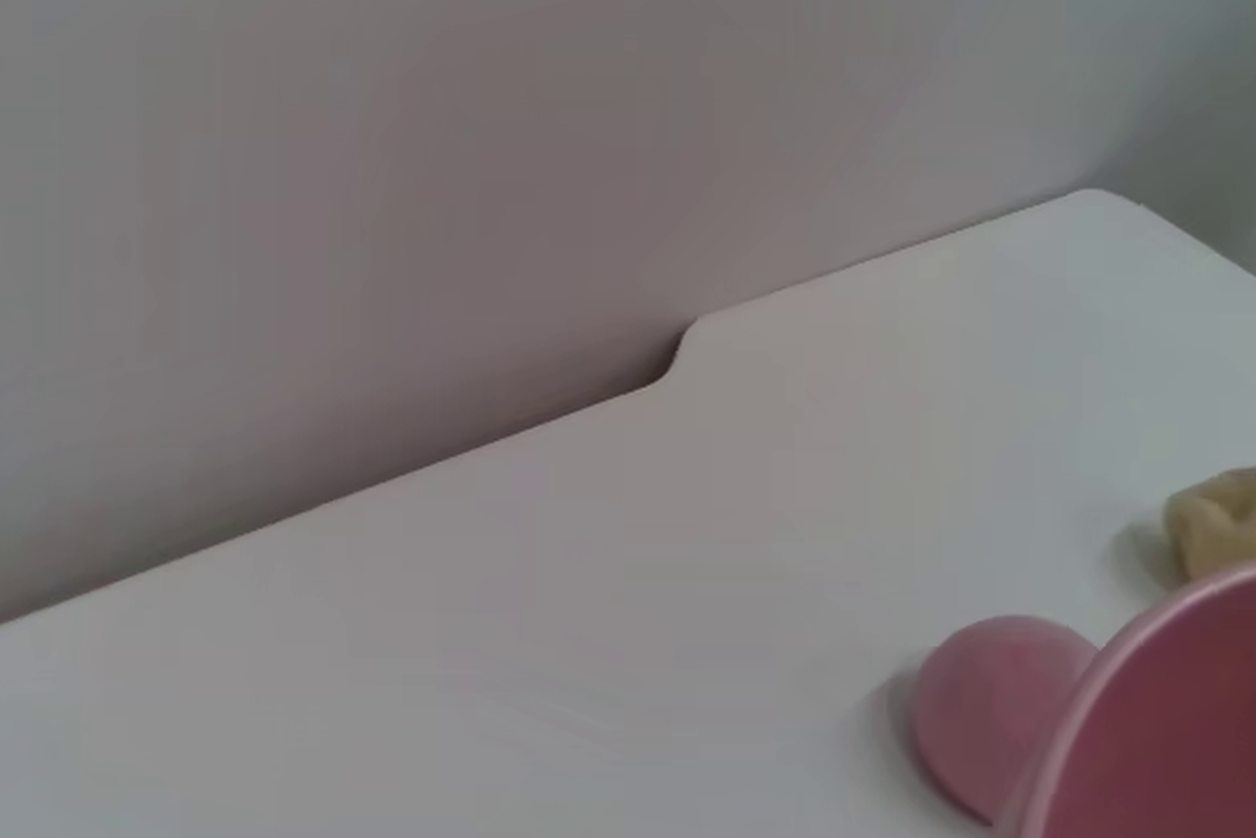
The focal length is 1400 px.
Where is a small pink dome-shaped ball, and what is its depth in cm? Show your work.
Location: (996, 684)
Edges: (935, 778), (1035, 620)
Size in the image = sqrt((1035 - 935)^2 + (778 - 620)^2) = 187 px
Physical size: about 5.6 cm
Distance = focal length * physical size / size in the image = 1400 * 5.6 / 187 = 41.9 cm
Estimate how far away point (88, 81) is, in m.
0.316
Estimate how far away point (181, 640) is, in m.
0.379
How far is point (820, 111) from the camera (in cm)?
55.4
